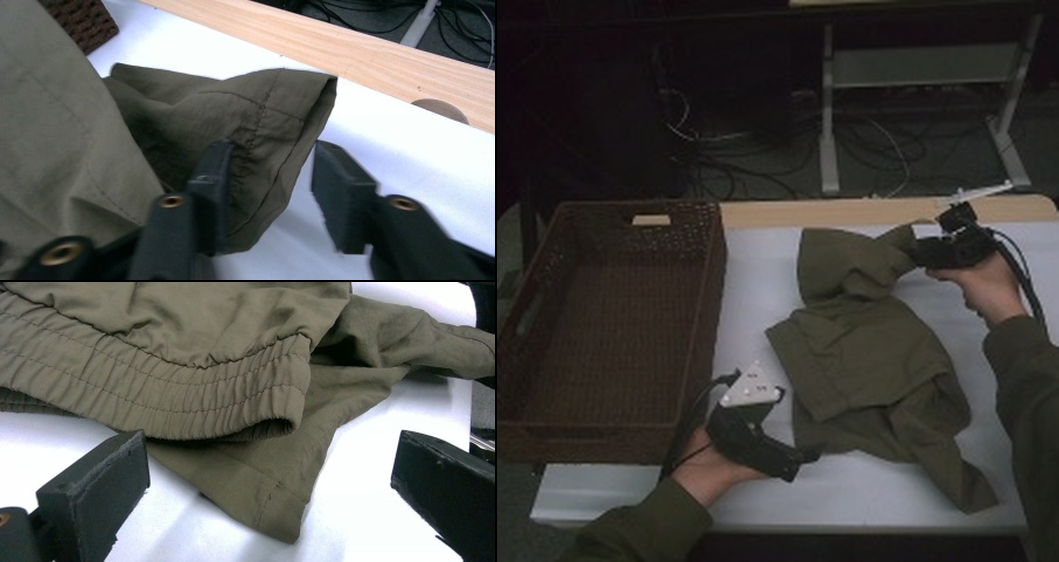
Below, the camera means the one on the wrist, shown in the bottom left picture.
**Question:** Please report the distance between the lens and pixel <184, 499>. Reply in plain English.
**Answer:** Relative to the camera, pixel <184, 499> sits at a depth of 12.8 centimeters.

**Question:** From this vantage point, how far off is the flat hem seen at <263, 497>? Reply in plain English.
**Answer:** In camera coordinates, the flat hem seen at <263, 497> has a depth of 13.3 centimeters.

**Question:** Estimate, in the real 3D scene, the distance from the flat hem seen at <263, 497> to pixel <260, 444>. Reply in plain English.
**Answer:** The segment joining the flat hem seen at <263, 497> and pixel <260, 444> has a length of 2.9 centimeters.

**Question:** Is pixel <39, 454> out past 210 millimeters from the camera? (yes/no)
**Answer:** no

